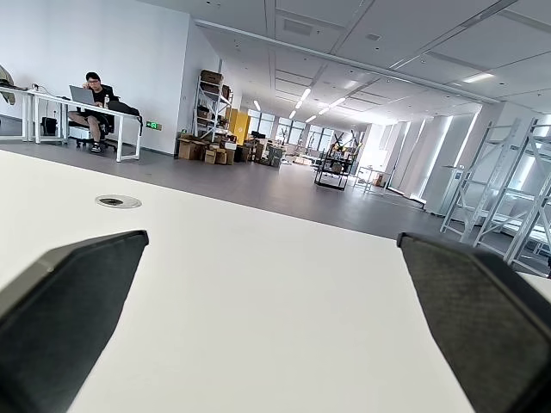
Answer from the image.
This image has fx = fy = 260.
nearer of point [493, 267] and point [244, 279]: point [493, 267]
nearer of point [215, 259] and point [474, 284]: point [474, 284]
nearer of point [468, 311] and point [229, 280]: point [468, 311]
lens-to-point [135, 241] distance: 9.2 cm
